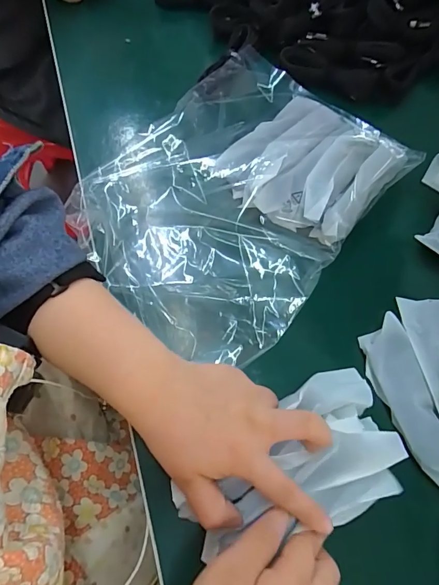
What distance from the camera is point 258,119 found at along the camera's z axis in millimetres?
415

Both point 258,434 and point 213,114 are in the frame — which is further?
point 213,114

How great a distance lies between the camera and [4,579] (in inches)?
6.97

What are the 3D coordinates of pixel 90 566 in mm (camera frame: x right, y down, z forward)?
(-93, 199, 285)

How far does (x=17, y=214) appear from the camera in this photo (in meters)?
0.253

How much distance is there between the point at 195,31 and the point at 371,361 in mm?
441

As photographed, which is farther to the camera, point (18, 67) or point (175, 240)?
point (18, 67)

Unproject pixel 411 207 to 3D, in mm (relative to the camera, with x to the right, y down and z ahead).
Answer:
(213, -94, 435)

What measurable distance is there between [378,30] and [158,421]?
0.491m

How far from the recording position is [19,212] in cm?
25.5

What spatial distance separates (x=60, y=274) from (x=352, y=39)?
0.432m

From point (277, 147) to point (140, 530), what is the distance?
0.363 metres

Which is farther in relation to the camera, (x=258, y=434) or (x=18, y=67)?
(x=18, y=67)

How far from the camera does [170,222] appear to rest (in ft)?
1.268

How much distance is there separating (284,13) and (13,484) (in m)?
0.539

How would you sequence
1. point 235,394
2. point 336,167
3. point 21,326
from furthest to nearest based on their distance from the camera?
point 336,167 > point 235,394 > point 21,326

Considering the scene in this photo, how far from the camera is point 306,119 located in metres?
0.404

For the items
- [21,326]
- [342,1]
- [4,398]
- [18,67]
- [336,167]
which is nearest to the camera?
[4,398]

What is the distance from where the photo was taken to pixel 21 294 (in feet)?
0.812

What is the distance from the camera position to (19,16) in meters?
0.561

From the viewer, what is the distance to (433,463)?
0.296 meters

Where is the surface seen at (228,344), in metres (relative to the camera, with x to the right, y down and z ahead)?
(0.008, 0.044, 0.334)

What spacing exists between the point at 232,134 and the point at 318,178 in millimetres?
104
